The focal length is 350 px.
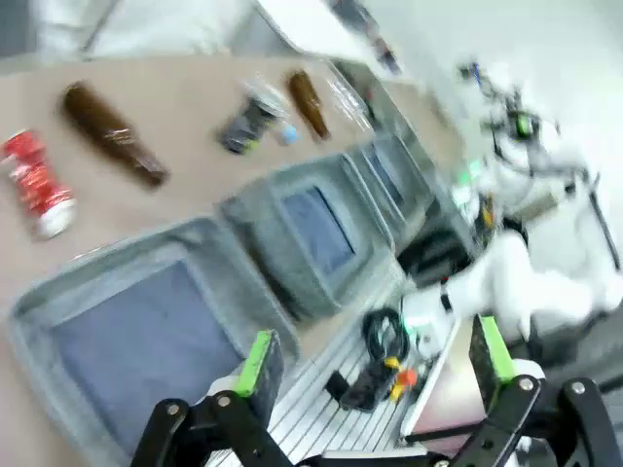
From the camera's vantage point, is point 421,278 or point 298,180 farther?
point 421,278

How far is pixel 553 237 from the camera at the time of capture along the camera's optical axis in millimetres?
2791

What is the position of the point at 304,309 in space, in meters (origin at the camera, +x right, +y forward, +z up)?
(-0.010, 0.505, -0.103)

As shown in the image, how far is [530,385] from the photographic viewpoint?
80 mm

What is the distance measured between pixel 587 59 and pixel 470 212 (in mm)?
1913

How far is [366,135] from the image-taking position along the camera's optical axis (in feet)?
3.355

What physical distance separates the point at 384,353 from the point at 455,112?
2770 mm

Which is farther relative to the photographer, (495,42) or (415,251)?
(495,42)

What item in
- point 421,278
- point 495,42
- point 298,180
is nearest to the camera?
point 298,180

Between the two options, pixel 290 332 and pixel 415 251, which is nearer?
pixel 290 332

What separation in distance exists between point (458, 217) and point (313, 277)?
1614mm

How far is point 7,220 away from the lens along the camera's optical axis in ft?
0.953

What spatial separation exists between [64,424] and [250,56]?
0.822m

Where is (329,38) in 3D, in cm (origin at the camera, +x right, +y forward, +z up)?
(7.0, 120.6, 76.9)

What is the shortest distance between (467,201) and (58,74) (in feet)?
6.305

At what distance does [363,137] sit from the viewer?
994 millimetres

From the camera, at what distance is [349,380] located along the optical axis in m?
0.766

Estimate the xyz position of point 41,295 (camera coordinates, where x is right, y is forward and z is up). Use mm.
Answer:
(-265, 272, -56)

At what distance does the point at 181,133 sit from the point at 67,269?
0.335 metres

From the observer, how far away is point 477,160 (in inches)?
111.73

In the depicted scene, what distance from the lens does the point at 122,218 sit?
1.328ft

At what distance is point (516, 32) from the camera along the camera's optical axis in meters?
2.285

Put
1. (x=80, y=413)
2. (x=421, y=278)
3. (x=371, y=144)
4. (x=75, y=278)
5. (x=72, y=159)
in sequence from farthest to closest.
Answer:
(x=421, y=278), (x=371, y=144), (x=72, y=159), (x=75, y=278), (x=80, y=413)
